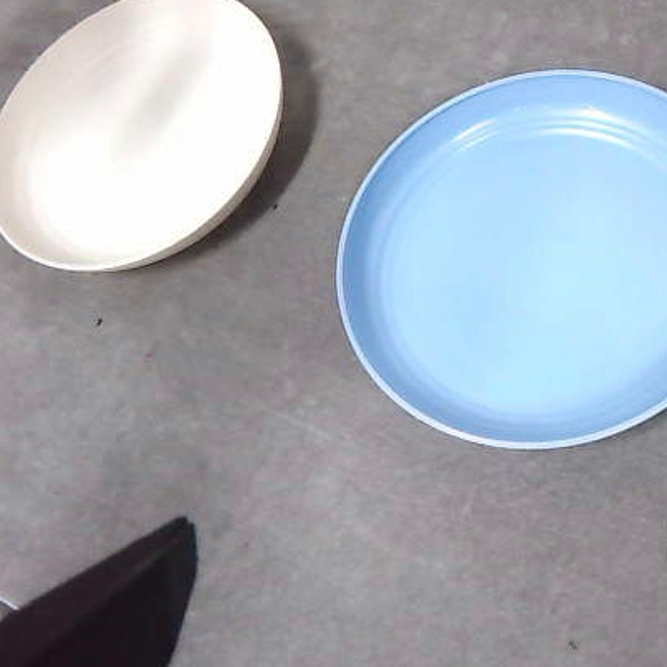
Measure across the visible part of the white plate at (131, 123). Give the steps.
Physical span ≈ 19.7 cm
Edges: (5, 238), (267, 29)
Span in the image = √((267 - 5)² + (238 - 29)²) = 335 px
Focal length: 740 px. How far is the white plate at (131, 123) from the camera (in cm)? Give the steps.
Distance from the camera = focal length · physical span / span in the image = 740 · 19.7 / 335 = 43.5 cm
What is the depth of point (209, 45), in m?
0.476
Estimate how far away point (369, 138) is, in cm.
43.8
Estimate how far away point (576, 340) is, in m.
0.358
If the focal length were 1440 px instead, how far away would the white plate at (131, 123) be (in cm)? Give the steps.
Distance from the camera = focal length · physical span / span in the image = 1440 · 19.7 / 335 = 84.7 cm
